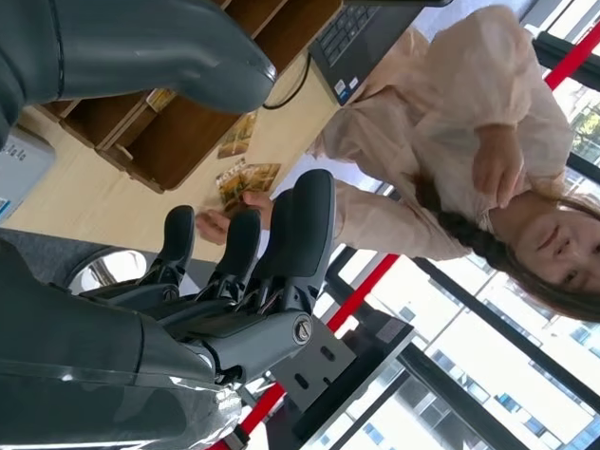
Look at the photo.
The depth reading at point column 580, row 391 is two hundred eighty-nine centimetres.
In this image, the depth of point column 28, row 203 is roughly thirty-five centimetres.
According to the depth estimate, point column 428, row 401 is three hundred fifteen centimetres from the camera.
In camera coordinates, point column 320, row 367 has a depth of one hundred eight centimetres.
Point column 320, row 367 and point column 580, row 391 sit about two hundred sixty-nine centimetres from each other.
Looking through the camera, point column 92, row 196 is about forty centimetres away.
